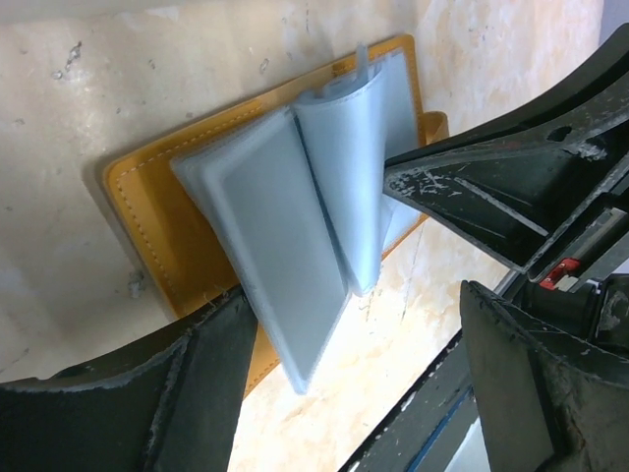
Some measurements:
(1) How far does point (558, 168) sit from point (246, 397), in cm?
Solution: 16.0 centimeters
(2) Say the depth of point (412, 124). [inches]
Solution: 8.4 inches
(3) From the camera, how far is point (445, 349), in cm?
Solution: 32.7 centimeters
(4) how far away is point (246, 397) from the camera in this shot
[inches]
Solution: 6.9 inches
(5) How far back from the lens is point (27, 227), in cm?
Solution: 11.4 centimeters
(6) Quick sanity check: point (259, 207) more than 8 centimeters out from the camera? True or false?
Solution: true
